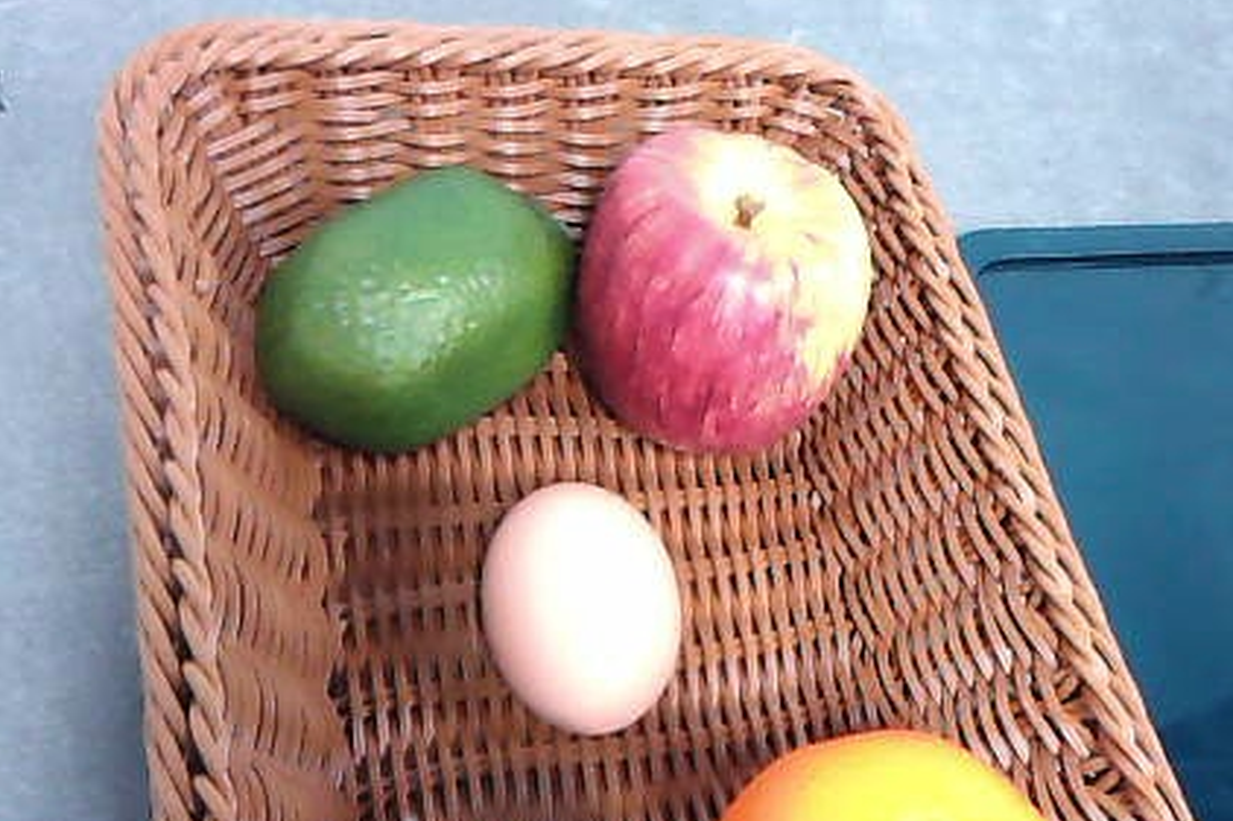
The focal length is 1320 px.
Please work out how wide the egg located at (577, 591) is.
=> The egg located at (577, 591) is roughly 4.3cm across.
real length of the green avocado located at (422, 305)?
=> The longest visible dimension of the green avocado located at (422, 305) is 7.7cm.
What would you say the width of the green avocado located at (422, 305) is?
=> The true width of the green avocado located at (422, 305) is 5.2cm.
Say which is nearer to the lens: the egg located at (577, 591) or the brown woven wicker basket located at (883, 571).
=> Of the egg located at (577, 591) and the brown woven wicker basket located at (883, 571), the shallower in depth is the egg.
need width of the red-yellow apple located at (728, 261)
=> The real width of the red-yellow apple located at (728, 261) is roughly 6.7cm.
